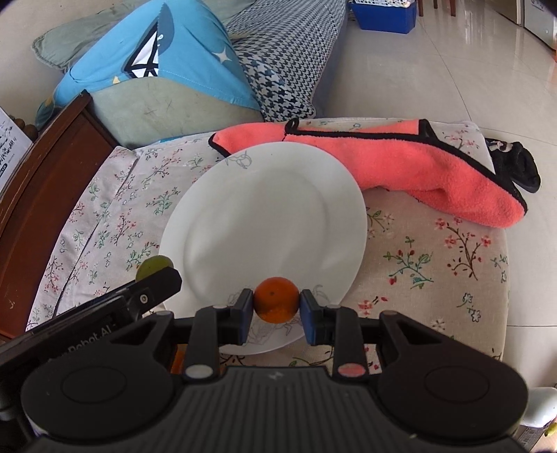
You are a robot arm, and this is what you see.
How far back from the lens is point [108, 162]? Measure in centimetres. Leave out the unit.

40.0

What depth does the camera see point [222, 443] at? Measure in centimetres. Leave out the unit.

3.5

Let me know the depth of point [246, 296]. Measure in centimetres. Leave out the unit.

12.4

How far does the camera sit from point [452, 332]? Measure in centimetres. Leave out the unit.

14.2

